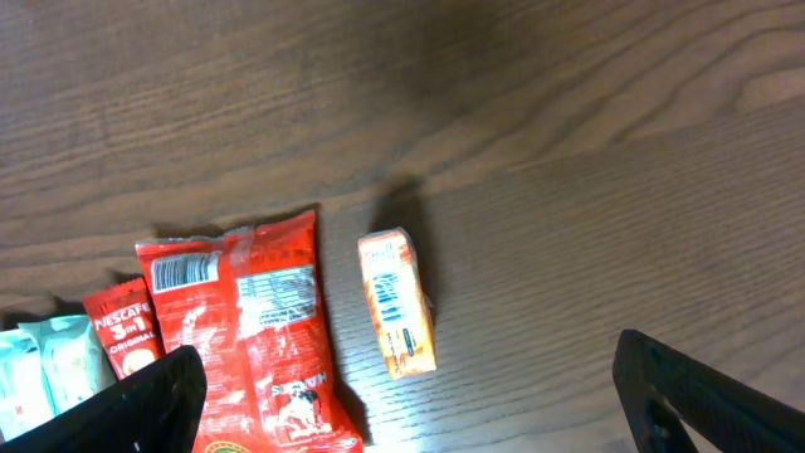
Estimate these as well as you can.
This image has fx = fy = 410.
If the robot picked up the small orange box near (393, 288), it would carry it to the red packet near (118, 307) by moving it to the left in the frame.
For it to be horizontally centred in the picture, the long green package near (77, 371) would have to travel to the right.
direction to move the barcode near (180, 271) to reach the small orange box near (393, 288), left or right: right
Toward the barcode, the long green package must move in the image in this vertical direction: up.
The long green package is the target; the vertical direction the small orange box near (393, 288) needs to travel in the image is down.
